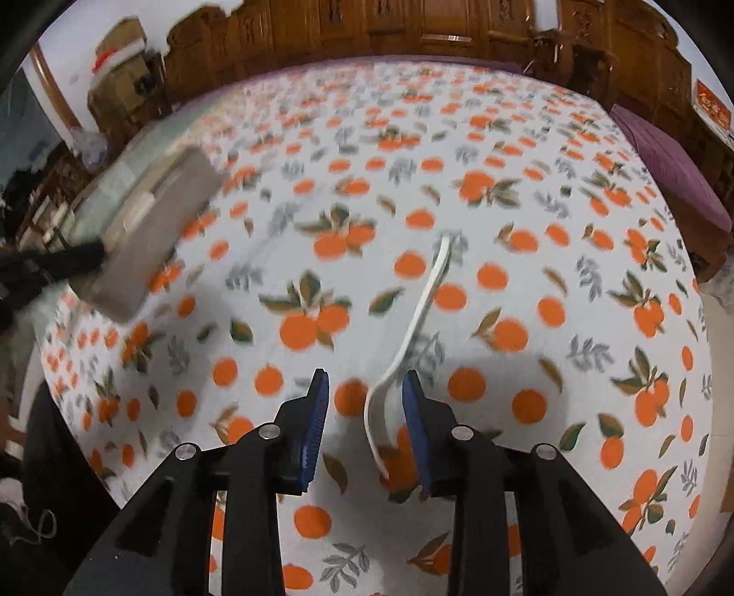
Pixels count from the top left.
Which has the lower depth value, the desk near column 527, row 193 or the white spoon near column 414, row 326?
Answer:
white spoon
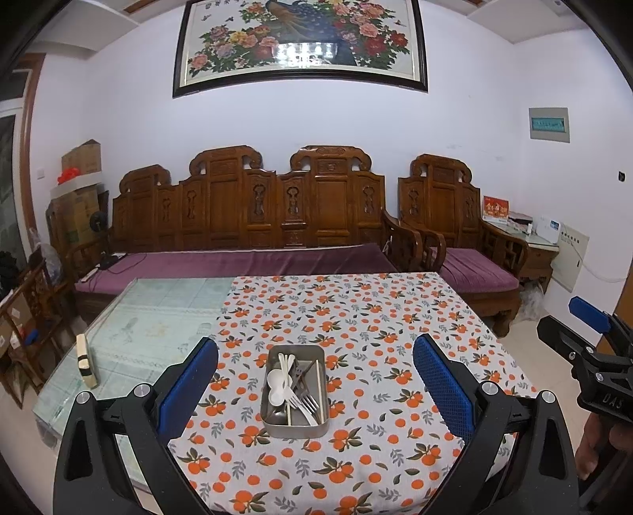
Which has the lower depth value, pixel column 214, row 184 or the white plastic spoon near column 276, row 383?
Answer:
white plastic spoon near column 276, row 383
